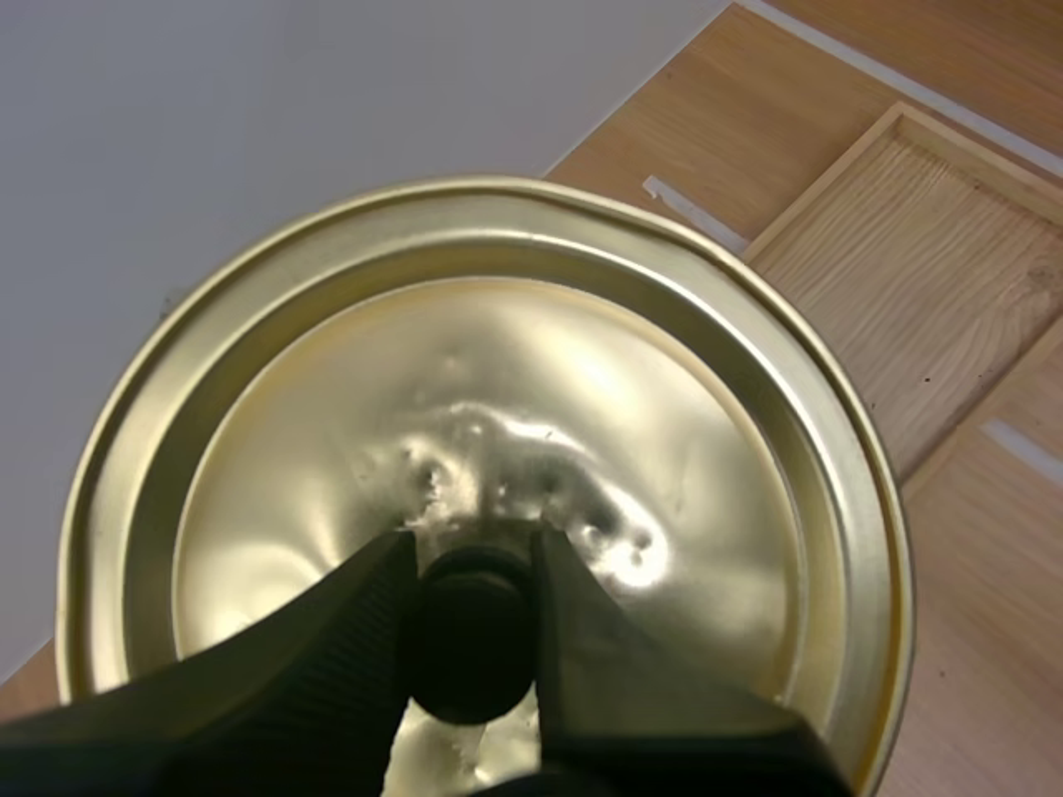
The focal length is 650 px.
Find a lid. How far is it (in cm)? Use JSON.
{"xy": [440, 356], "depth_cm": 13.8}
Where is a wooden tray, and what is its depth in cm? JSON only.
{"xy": [920, 253], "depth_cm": 38.7}
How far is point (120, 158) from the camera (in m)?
0.243
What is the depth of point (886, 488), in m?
0.128
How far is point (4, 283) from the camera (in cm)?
24.4
